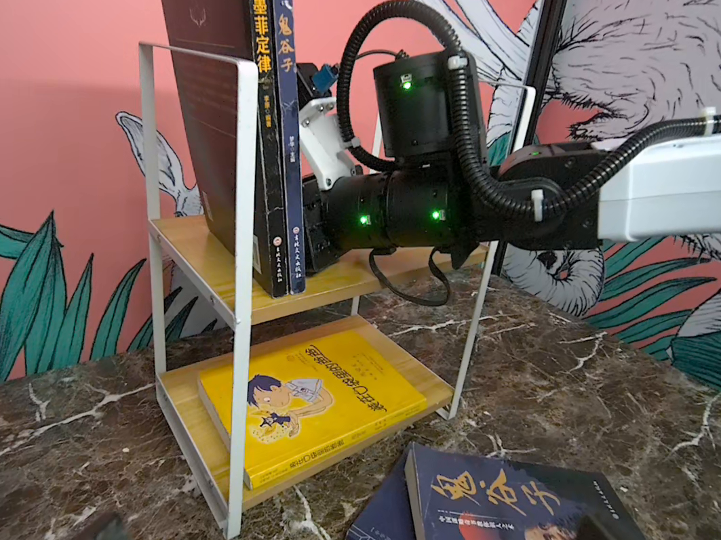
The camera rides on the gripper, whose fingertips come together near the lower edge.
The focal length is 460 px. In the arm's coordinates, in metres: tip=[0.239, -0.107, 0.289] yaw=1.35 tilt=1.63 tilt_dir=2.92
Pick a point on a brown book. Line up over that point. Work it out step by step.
Brown book: pixel (214, 92)
Going straight down, the gripper lands: below the picture
Error right in the picture ≈ -0.090 m
Error up in the picture ≈ 0.265 m
Picture right, in the arm's axes = (cos(yaw), sin(yaw)) = (cos(1.35), sin(1.35)) = (0.219, 0.976)
Picture up, in the arm's axes = (-sin(yaw), cos(yaw)) = (-0.976, 0.219)
Move = error right · picture right + error up · picture up = -0.090 · (0.219, 0.976) + 0.265 · (-0.976, 0.219) = (-0.278, -0.030) m
Goal = tip + move = (0.239, -0.107) + (-0.278, -0.030) = (-0.039, -0.137) m
Distance to move = √((-0.278)² + (-0.030)²) = 0.280 m
Already lined up (within 0.02 m)? 0.280 ≥ 0.02, so no
